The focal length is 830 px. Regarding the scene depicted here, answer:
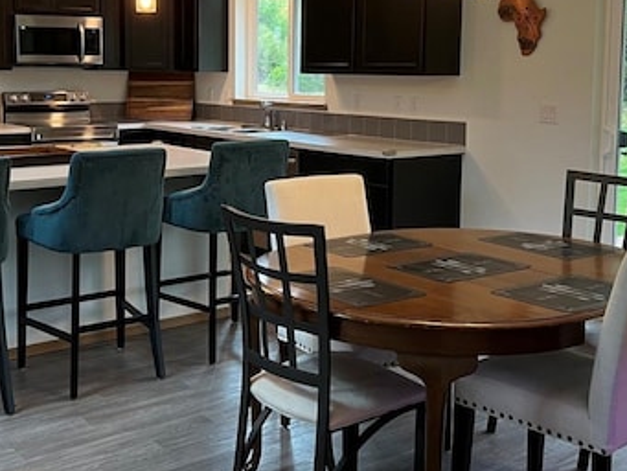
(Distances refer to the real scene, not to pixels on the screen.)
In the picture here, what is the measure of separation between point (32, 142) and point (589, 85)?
4.21 meters

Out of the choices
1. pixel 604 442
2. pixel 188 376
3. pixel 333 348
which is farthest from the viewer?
pixel 188 376

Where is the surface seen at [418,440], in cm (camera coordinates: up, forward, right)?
(-65, 275, 33)

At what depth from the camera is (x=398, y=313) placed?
2.22m

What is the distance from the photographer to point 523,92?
189 inches

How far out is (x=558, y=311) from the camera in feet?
7.45

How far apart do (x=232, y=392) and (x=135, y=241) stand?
0.76 metres

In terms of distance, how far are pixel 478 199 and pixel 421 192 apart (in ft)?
1.27

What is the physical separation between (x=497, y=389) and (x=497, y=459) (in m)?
0.68

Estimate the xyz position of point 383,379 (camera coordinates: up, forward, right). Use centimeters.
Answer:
(-43, 254, 20)

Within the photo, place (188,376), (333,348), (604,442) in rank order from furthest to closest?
(188,376) > (333,348) > (604,442)

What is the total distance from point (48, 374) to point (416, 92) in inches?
119

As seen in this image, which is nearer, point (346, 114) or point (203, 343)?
point (203, 343)

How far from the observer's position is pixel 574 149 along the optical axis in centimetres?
458

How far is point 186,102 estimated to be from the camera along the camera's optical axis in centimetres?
754

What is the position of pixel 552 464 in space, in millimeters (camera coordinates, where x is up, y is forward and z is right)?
(-796, 3074, 833)

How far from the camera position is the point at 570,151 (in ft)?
15.1

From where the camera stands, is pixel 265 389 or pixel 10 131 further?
pixel 10 131

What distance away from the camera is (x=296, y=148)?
5345mm

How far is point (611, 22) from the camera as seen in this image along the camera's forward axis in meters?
4.40

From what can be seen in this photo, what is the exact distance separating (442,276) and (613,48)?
2.42 m

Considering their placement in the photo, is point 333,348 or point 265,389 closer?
point 265,389

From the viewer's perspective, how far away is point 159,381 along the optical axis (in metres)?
3.66
